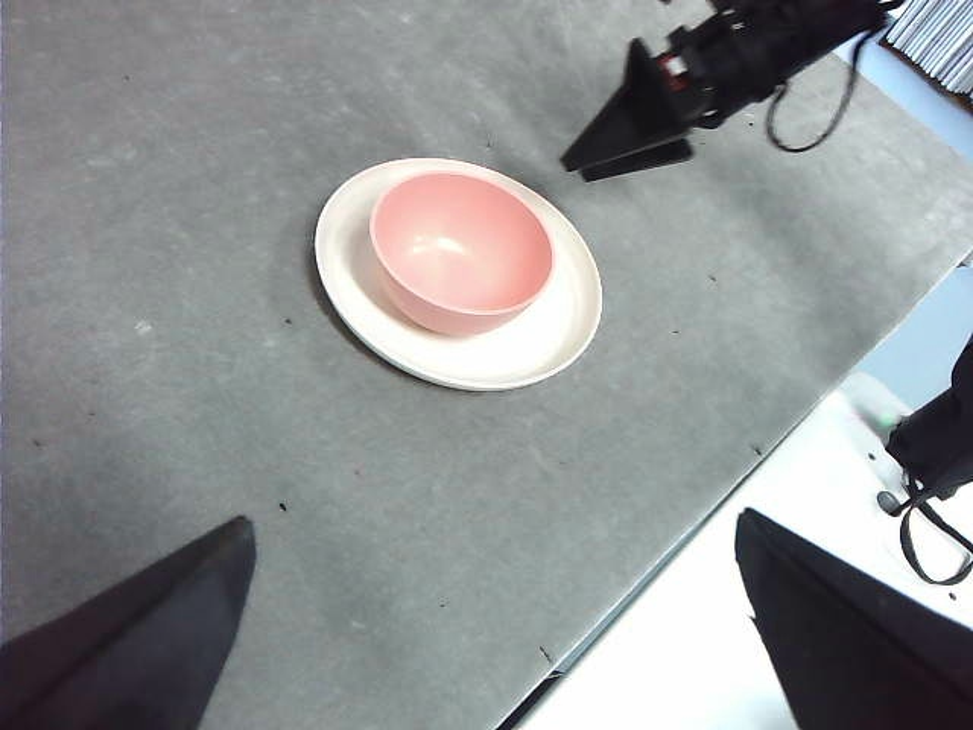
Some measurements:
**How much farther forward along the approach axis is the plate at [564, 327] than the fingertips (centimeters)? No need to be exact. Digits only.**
37

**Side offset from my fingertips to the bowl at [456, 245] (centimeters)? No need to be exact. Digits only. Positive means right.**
-3

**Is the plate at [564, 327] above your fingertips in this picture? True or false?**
true

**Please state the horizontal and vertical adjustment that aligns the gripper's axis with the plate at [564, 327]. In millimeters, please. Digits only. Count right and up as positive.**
(47, -78)

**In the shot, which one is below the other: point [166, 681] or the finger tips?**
point [166, 681]

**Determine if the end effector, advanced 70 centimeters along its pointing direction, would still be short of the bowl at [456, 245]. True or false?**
false

